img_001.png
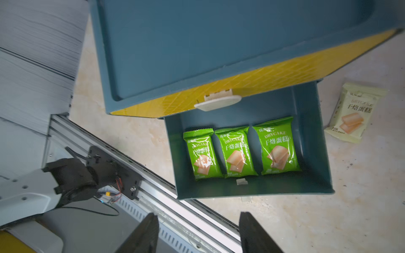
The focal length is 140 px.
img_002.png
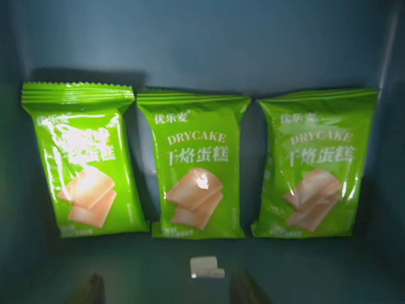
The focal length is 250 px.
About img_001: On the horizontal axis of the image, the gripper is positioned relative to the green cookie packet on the left.
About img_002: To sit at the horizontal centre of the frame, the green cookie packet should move right.
